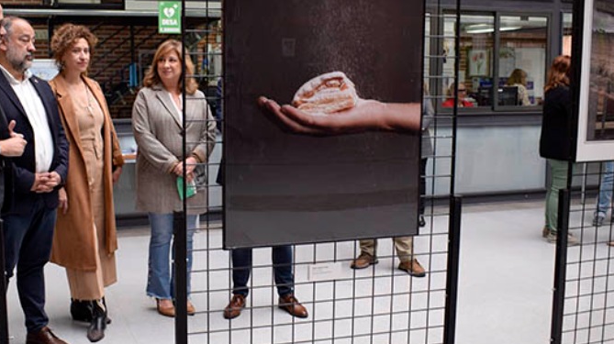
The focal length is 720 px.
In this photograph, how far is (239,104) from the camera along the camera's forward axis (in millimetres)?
2105

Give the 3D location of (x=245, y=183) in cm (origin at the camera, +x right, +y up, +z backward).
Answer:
(-19, -4, -217)

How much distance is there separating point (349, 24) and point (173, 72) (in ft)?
5.54

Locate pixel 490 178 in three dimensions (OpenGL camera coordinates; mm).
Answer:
(1813, -64, -7314)

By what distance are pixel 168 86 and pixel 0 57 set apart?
3.11 ft

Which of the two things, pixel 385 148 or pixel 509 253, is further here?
pixel 509 253

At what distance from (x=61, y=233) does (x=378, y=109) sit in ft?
6.44

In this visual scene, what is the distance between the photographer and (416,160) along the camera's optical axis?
2415 millimetres

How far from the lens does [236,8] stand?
205 centimetres

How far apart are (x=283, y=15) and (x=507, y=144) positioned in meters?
5.61

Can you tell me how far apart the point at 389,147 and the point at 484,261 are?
3.10 m

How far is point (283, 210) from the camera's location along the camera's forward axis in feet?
7.34

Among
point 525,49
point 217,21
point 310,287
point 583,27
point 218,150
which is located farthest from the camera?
point 525,49

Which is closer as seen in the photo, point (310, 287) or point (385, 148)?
point (385, 148)

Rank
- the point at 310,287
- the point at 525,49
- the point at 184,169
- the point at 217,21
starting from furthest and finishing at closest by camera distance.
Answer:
1. the point at 525,49
2. the point at 310,287
3. the point at 217,21
4. the point at 184,169

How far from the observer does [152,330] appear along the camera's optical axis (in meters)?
3.68

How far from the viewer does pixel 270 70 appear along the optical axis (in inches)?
83.8

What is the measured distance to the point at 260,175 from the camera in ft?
7.17

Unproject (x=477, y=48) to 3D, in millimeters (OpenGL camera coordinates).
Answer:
(1666, 1215, -7220)

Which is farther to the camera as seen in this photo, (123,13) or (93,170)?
(123,13)

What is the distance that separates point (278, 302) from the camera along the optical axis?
381 centimetres

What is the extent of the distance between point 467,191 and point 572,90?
4.69 m

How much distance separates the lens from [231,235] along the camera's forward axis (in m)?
2.19
